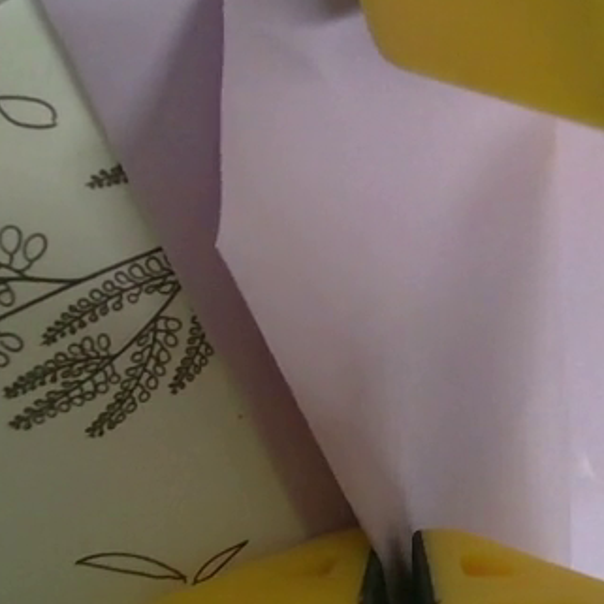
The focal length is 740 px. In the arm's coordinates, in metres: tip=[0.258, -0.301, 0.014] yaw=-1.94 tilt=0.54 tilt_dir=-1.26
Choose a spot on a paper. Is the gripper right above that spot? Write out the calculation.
Paper: at (522, 311)
Spot straight below the gripper: (398, 561)
Offset right in the image ≈ 0.019 m
Offset up in the image ≈ 0.031 m
Image right, in the arm's axes = (cos(yaw), sin(yaw)) = (cos(-1.94), sin(-1.94)) = (-0.361, -0.933)
Image up, in the arm's axes = (-sin(yaw), cos(yaw)) = (0.933, -0.361)
Move = offset right × image right + offset up × image up = 0.019 × (-0.361, -0.933) + 0.031 × (0.933, -0.361) = (0.022, -0.029) m
New position = tip + move = (0.258, -0.301) + (0.022, -0.029) = (0.280, -0.330) m
Length of the move = √(0.022² + (-0.029)²) = 0.036 m
Lined up (within 0.02 m)? 0.036 ≥ 0.02, so no
